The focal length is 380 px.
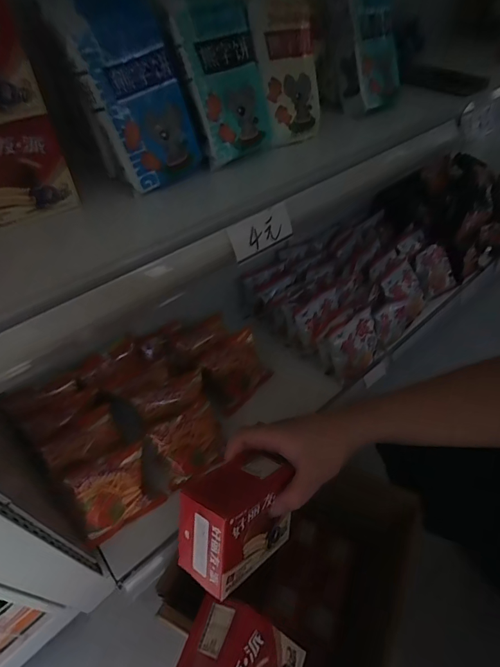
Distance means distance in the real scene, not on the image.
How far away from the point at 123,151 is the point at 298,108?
8.70 inches

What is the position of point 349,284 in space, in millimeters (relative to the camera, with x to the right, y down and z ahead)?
(246, -121, 930)

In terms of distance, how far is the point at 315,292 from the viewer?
0.917m

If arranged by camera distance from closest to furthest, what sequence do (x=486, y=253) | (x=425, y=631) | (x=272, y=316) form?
(x=425, y=631), (x=272, y=316), (x=486, y=253)

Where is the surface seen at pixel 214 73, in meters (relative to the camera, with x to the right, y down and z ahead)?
(-0.036, -0.264, 0.382)

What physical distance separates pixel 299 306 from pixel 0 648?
758 mm

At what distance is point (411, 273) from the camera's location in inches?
39.42

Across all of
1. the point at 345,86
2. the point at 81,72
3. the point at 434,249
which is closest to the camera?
the point at 81,72

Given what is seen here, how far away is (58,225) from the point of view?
15.04 inches

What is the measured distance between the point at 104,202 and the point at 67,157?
0.172 feet

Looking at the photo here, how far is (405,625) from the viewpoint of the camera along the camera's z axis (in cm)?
60.4

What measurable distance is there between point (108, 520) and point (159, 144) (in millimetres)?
579

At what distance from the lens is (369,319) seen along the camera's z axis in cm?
83.8

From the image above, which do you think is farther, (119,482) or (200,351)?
(200,351)

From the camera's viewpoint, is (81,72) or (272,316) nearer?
(81,72)

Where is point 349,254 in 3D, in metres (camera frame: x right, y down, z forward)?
(0.262, -0.205, 0.983)

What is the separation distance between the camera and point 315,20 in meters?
0.499

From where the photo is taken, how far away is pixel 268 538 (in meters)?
0.387

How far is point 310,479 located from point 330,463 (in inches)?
1.02

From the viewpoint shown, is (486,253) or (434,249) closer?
(434,249)

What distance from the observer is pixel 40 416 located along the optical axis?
69.0 cm

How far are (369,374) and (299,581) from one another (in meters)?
0.455

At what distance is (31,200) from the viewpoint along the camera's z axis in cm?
35.6
